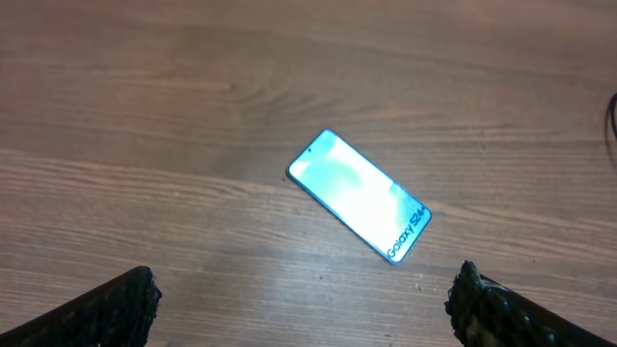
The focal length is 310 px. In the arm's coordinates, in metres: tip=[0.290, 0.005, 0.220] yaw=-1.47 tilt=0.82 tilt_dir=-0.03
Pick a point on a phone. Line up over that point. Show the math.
Phone: at (369, 201)
Where the gripper would land: (276, 287)
Gap right in the picture: about 0.099 m
Gap up in the picture: about 0.090 m
Picture right, in the arm's axes = (cos(yaw), sin(yaw)) = (cos(-1.47), sin(-1.47)) = (0.101, -0.995)
Picture up, in the arm's axes = (-sin(yaw), cos(yaw)) = (0.995, 0.101)
Move = gap right * picture right + gap up * picture up = 0.099 * (0.101, -0.995) + 0.090 * (0.995, 0.101) = (0.100, -0.089) m
Target = tip + move = (0.290, 0.005) + (0.100, -0.089) = (0.390, -0.084) m
Distance to move = sqrt(0.100^2 + (-0.089)^2) = 0.134 m
Lined up before moving (within 0.02 m)? 0.134 >= 0.02, so no
